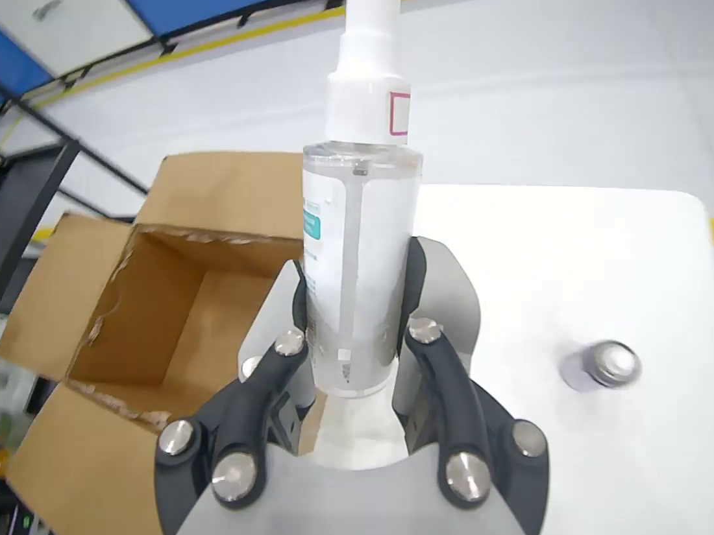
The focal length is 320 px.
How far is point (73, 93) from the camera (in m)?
2.617
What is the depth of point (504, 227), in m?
0.452
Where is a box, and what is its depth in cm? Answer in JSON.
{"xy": [149, 303], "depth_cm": 48.1}
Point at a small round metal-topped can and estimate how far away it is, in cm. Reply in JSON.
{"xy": [600, 366], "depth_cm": 28.7}
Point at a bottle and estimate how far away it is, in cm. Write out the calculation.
Pixel: (356, 244)
Endpoints: (303, 182), (418, 186)
Apparent size = √((418 - 303)² + (186 - 182)²) = 115 px
Physical size ≈ 3.6 cm
Distance = focal length · physical size / apparent size = 320 · 3.6 / 115 = 10.0 cm
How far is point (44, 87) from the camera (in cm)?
292.8
